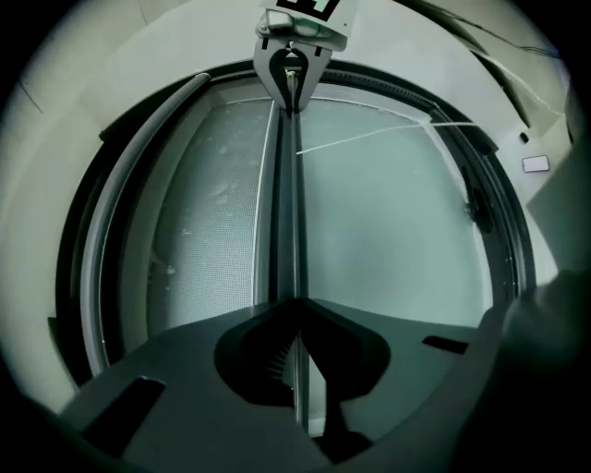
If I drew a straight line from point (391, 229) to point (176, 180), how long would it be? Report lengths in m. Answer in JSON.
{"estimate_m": 0.383}
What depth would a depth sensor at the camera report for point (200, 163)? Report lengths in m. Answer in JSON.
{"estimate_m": 0.221}
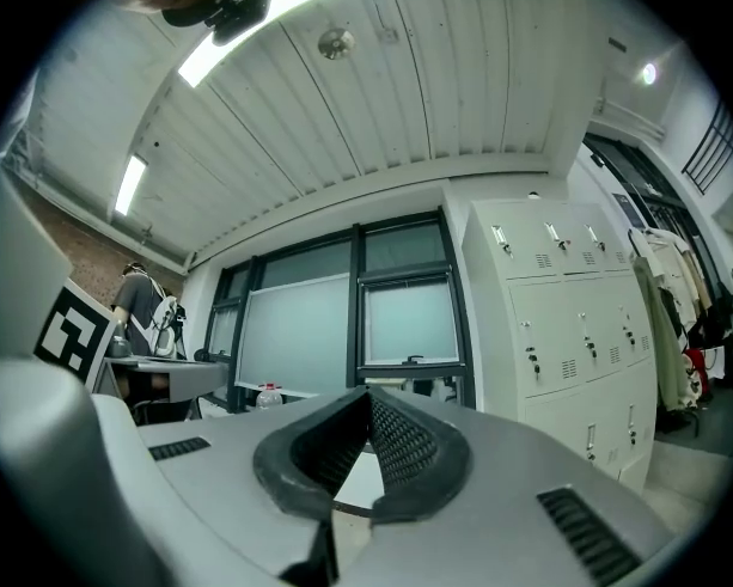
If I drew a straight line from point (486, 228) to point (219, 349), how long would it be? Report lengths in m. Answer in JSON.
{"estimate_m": 3.260}
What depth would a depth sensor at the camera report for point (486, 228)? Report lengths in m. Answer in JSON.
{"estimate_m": 0.718}
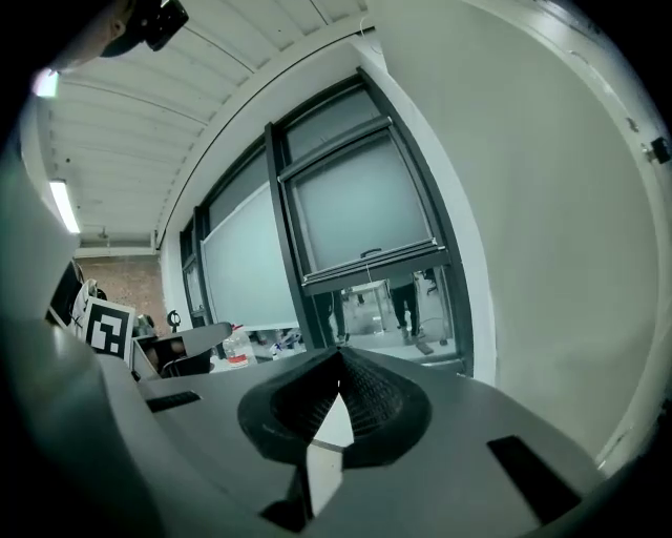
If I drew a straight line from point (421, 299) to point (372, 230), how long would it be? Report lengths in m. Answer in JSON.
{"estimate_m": 0.483}
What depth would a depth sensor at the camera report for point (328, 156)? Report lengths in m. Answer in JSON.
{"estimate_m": 0.898}
